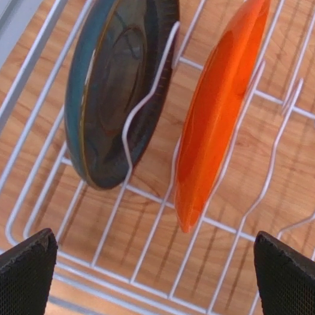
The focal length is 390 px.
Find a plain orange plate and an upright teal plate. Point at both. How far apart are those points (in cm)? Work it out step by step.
Plain orange plate: at (217, 108), depth: about 17.1 cm
Upright teal plate: at (114, 81), depth: about 23.0 cm
Gap across the image: about 5.9 cm
Depth gap = 23.0 - 17.1 = 5.9 cm
Total distance = sqrt(gap across the image^2 + depth gap^2) = sqrt(5.9^2 + 5.9^2) = 8.3 cm
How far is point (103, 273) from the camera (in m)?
0.293
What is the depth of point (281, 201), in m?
0.321
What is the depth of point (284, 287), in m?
0.111
